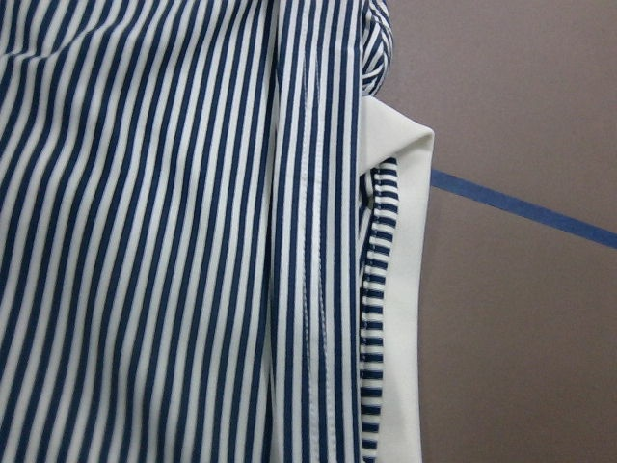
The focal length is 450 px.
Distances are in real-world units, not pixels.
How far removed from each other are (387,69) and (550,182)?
0.392 ft

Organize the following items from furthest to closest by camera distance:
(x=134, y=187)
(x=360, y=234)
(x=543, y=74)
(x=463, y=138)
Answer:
(x=543, y=74)
(x=463, y=138)
(x=360, y=234)
(x=134, y=187)

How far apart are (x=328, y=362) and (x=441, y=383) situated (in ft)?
0.201

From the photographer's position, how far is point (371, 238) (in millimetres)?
201

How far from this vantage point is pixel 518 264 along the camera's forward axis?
0.237 m

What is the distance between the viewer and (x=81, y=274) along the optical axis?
0.161m

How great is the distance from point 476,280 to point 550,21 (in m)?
0.203

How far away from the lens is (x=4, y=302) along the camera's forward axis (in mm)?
152

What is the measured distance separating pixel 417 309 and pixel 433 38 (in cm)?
16.2

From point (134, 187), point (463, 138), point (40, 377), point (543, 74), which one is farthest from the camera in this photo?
point (543, 74)

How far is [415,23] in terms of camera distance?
0.260 metres

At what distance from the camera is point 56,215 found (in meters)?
0.163

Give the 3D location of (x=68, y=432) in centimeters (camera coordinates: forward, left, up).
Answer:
(14.8, 8.0, -6.8)

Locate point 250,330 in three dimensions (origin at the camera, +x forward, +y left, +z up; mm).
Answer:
(175, 23, -39)

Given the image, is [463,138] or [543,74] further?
[543,74]

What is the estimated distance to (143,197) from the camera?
0.175 meters

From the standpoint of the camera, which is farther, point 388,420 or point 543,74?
point 543,74

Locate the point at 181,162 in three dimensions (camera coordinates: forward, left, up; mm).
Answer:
(184, 53, 28)

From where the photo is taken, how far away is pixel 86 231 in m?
0.165

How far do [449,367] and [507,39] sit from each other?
0.210m

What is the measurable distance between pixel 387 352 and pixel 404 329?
0.044 ft

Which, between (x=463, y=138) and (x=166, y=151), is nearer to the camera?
(x=166, y=151)

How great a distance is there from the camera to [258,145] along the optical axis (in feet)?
0.648
